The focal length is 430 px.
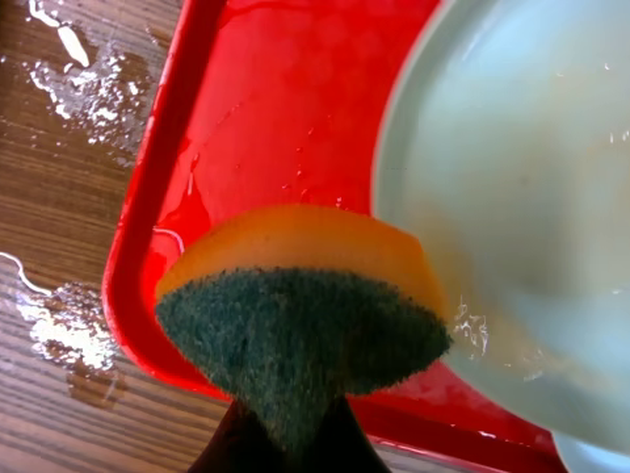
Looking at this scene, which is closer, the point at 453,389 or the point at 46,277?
the point at 46,277

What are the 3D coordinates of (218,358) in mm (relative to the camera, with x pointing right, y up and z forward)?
(-17, -22, 75)

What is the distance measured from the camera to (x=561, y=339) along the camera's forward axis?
0.562 feet

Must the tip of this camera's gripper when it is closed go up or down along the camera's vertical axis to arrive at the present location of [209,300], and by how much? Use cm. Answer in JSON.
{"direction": "up", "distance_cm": 2.3}

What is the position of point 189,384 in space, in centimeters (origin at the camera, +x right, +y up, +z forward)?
(-6.4, -7.6, 21.4)

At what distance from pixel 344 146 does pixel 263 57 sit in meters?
0.056

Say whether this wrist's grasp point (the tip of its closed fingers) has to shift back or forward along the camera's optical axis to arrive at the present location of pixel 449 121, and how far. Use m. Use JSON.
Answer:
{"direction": "forward", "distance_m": 0.056}

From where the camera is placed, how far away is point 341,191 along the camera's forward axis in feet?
0.698

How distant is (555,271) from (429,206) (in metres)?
0.055

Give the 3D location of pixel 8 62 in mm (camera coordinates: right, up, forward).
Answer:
(-138, 79, 184)

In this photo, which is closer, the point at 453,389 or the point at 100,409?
the point at 100,409

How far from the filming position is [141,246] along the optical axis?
0.203 metres

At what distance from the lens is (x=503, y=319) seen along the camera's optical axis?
6.72 inches

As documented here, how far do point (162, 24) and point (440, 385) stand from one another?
0.234 m

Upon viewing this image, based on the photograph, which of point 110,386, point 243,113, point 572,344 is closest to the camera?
point 572,344

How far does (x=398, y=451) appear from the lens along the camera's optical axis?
9.85 inches

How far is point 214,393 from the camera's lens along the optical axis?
0.221m

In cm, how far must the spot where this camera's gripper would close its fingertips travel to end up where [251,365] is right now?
2.8

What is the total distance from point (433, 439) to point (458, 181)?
16.4cm

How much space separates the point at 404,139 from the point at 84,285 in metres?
0.169

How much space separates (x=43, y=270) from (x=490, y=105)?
0.212 m

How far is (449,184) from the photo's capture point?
0.518ft

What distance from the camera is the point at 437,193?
0.159 meters

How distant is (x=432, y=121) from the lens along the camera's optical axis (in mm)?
151

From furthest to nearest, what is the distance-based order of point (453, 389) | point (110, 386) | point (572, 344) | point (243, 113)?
point (453, 389), point (110, 386), point (243, 113), point (572, 344)

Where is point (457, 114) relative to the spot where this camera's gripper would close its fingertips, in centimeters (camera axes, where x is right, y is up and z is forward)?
(5.5, 7.6, 5.5)

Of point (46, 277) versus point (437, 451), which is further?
point (437, 451)
